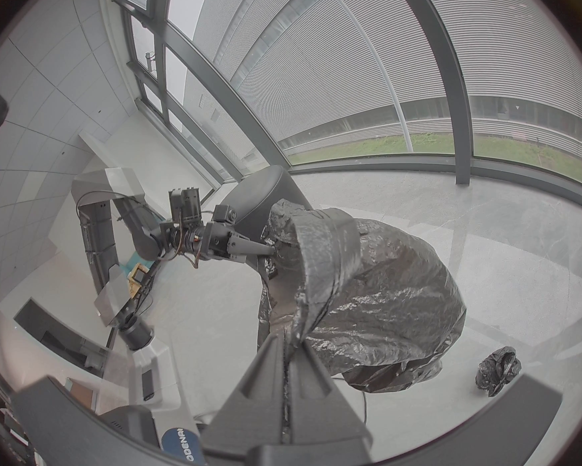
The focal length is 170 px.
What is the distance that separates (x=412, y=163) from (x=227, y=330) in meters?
1.307

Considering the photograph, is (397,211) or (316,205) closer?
(397,211)

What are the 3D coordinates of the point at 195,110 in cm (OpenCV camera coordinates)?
(-123.8, -163.0, 177.7)

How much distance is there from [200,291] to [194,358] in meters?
0.555

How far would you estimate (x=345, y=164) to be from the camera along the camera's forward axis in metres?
1.097

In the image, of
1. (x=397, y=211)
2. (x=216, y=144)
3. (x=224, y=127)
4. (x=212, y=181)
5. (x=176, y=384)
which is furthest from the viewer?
(x=212, y=181)

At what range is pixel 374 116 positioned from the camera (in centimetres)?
75.3

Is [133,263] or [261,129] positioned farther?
[133,263]

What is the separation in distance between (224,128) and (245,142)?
0.364m

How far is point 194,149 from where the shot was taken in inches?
117.34

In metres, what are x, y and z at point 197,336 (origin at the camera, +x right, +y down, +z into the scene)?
(-0.593, 0.658, 0.895)

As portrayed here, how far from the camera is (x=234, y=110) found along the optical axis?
1242 millimetres

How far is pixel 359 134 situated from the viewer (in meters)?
0.911

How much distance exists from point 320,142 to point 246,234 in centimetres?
104.3

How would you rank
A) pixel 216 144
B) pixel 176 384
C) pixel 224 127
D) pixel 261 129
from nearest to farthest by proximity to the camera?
pixel 176 384
pixel 261 129
pixel 224 127
pixel 216 144

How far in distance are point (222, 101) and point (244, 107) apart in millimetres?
198

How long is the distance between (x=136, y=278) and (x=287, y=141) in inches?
121.32

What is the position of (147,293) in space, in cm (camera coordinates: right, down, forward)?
(-247.6, 102.7, 228.3)

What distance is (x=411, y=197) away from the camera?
2.233ft

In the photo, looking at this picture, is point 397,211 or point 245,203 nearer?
point 245,203

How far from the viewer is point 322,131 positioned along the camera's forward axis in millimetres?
1074

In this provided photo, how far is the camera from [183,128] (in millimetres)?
2493

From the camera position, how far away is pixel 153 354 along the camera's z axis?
29.1 centimetres
